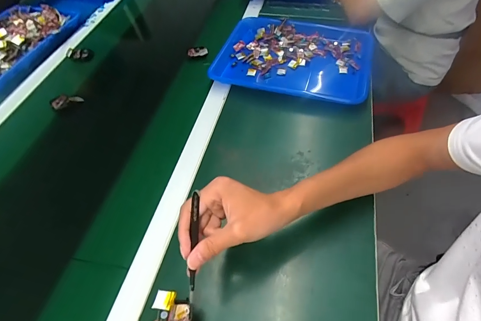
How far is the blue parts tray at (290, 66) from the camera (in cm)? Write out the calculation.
Edges: (220, 49), (371, 71)
True size ≈ 35.7 cm
Size in pixels = √((371 - 220)² + (71 - 49)²) = 153 px
Focal length ≈ 290 px
Distance from the camera = focal length · true size / size in pixels = 290 · 35.7 / 153 = 67.7 cm
